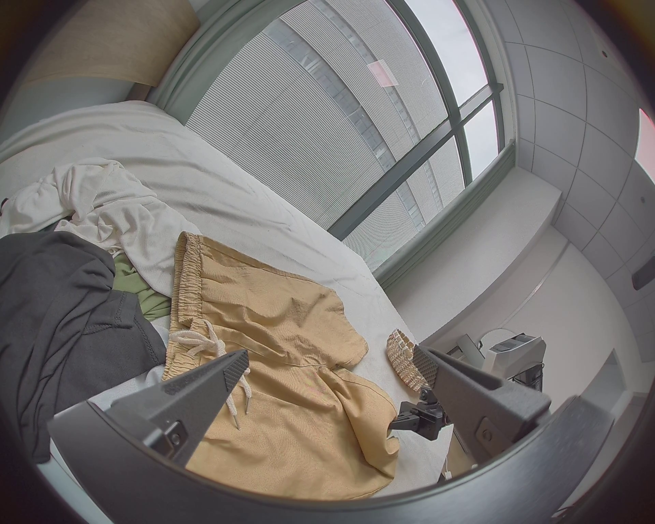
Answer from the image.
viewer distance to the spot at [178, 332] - 148 mm.
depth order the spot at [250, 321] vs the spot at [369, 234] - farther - The spot at [369, 234].
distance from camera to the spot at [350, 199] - 1430 mm.
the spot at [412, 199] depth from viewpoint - 1508 mm.
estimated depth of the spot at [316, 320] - 419 mm.
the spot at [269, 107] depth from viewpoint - 792 mm.
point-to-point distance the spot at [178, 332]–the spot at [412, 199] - 1796 mm.
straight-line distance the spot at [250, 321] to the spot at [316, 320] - 224 mm.
